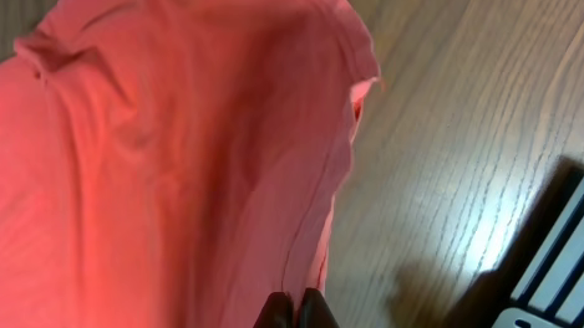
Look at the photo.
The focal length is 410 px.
From the camera, how far is pixel column 234, row 123? Answer in a sentence. -> The camera sees pixel column 234, row 123 at a depth of 30.0 centimetres.
Work out how far pixel column 437, row 35 is from pixel column 54, row 208. Answer in a sentence. -> Taking depth into account, pixel column 437, row 35 and pixel column 54, row 208 are 34.2 centimetres apart.
Of the two, pixel column 156, row 14 and pixel column 0, row 213, which is closest to the camera? Answer in a sentence. -> Of pixel column 0, row 213 and pixel column 156, row 14, the one nearer the lens is pixel column 156, row 14.
From where this photo was taken, how far away is pixel column 54, row 208? Answer in a sentence. -> The distance from the camera to pixel column 54, row 208 comes out to 35.2 centimetres.
